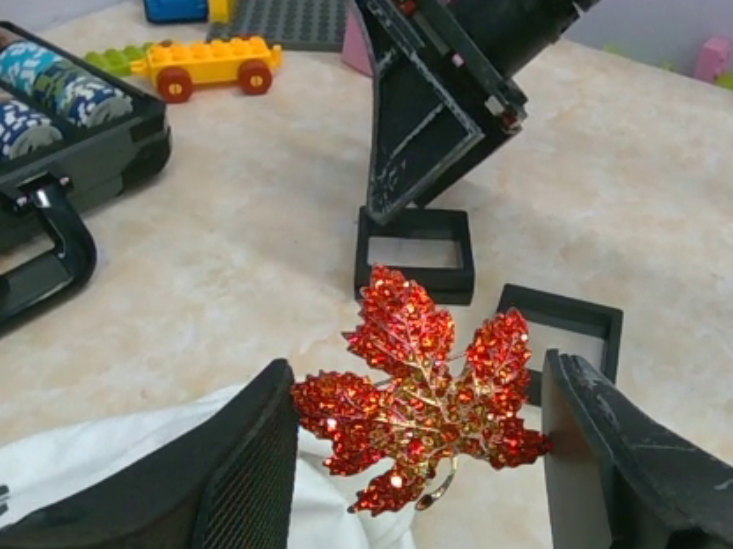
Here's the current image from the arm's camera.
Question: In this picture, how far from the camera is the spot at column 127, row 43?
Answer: about 70.8 centimetres

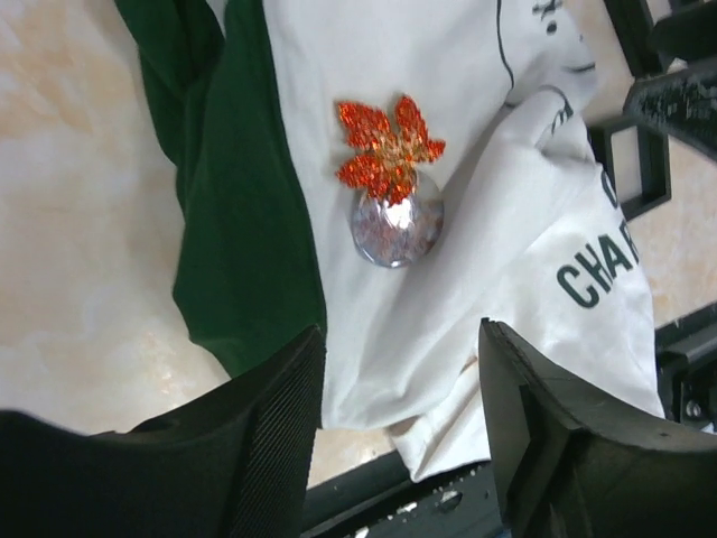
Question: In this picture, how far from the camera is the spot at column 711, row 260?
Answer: about 41.1 centimetres

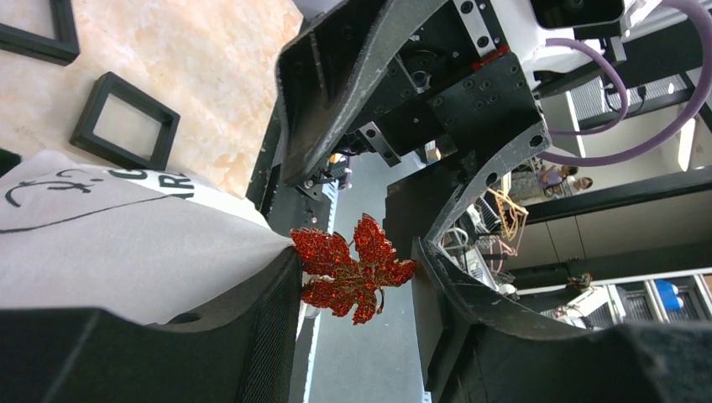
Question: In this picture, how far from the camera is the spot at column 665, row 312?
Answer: about 361.9 centimetres

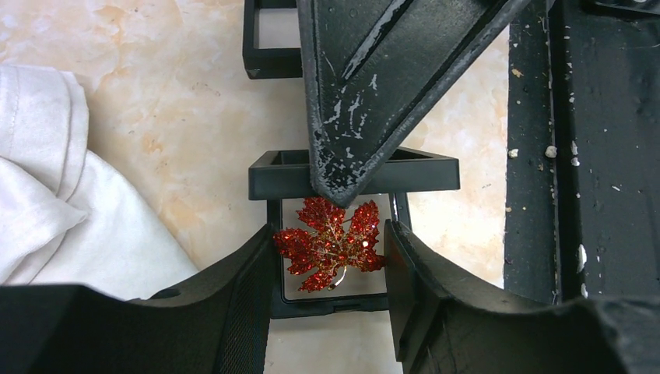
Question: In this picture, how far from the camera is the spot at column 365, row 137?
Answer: about 9.6 centimetres

